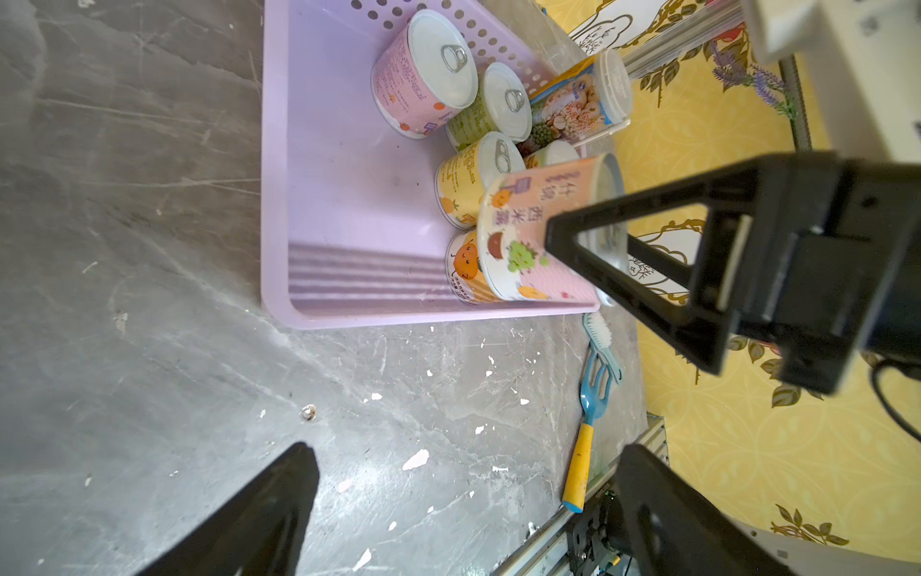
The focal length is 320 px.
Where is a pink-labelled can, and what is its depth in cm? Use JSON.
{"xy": [423, 75], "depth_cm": 25.8}
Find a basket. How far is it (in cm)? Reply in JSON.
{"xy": [356, 231], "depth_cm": 26.5}
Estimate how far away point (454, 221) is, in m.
0.34
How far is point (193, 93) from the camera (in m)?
0.20
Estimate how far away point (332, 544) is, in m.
0.23
